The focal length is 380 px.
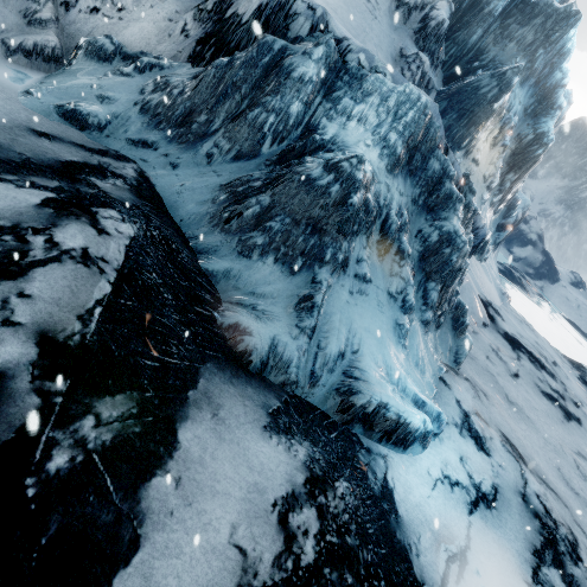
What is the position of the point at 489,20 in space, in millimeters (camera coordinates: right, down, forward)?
(11095, -15408, 20344)

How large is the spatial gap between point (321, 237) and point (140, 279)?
3.93 metres

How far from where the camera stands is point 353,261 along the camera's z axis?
868 cm

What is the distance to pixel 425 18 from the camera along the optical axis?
18812 mm

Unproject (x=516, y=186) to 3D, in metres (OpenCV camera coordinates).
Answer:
(15.56, -7.42, 25.09)

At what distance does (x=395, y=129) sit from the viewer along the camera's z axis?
9.66 metres

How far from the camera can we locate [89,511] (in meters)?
3.59

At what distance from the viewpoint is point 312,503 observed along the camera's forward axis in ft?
15.6

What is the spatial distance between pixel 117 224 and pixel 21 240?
3.64 feet

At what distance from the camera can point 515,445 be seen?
33.7 feet

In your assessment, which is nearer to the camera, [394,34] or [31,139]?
[31,139]

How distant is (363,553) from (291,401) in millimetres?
2375

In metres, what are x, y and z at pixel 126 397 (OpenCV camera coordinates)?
(-1.83, 1.16, 4.40)

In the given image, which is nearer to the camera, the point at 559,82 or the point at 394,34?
the point at 394,34

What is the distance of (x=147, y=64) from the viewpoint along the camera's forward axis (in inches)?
386

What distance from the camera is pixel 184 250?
6.72 meters

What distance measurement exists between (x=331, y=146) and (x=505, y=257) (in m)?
48.3

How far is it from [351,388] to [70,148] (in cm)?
702

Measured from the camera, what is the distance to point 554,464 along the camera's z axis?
1115 centimetres

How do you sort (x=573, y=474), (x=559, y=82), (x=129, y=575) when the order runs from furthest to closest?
(x=559, y=82) > (x=573, y=474) > (x=129, y=575)

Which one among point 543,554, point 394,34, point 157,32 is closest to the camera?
point 543,554

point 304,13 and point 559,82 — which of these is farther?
point 559,82

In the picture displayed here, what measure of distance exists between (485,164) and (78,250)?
78.7 feet
